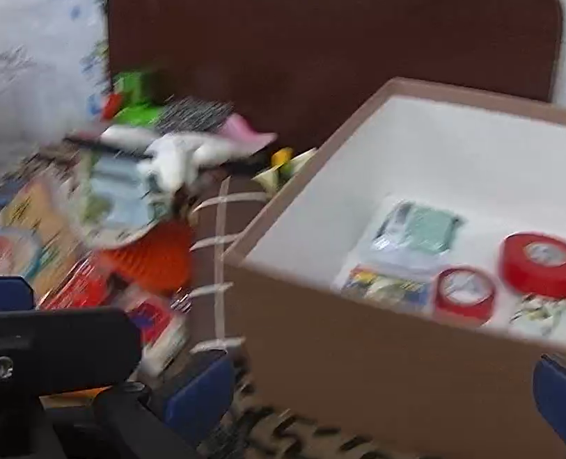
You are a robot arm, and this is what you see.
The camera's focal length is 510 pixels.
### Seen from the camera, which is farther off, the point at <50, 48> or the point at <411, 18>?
point at <50, 48>

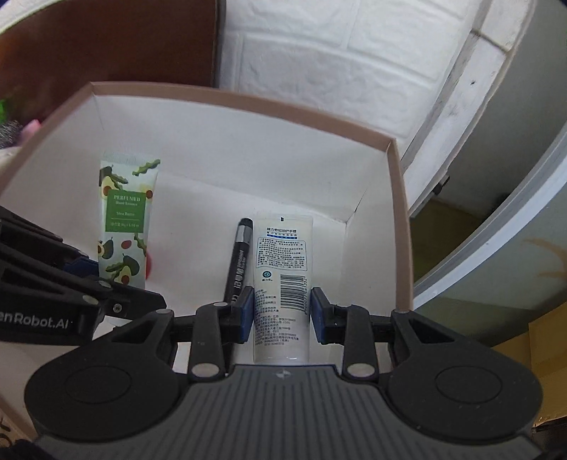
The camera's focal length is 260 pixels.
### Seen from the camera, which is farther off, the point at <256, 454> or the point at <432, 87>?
point at <432, 87>

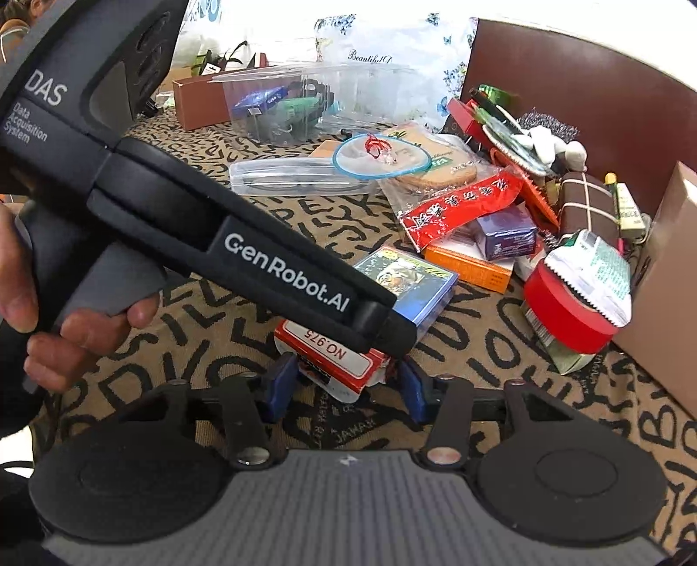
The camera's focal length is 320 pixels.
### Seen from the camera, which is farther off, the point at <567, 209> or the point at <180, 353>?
point at <567, 209>

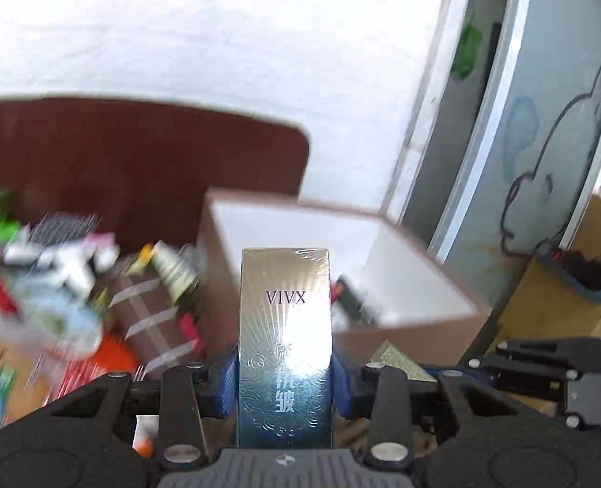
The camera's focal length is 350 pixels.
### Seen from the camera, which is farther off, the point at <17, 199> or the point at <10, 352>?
point at <17, 199>

